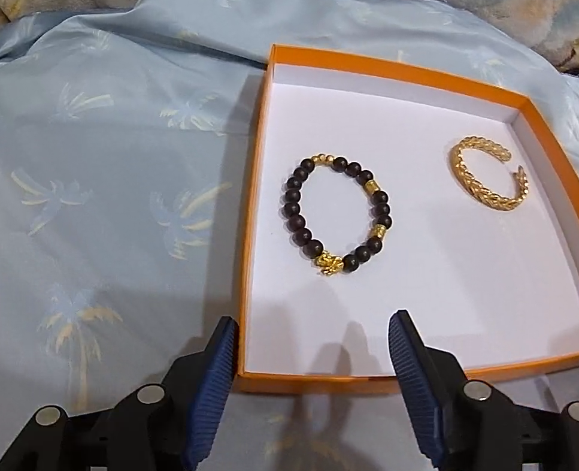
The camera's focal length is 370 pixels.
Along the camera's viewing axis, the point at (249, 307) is 15.0 centimetres out.
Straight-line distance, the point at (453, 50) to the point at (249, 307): 26.5 centimetres.
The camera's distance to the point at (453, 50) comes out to 26.1 centimetres.
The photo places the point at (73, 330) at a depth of 13.2 centimetres.
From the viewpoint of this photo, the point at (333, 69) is 23.8 centimetres away.
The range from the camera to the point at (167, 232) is 17.1 centimetres.
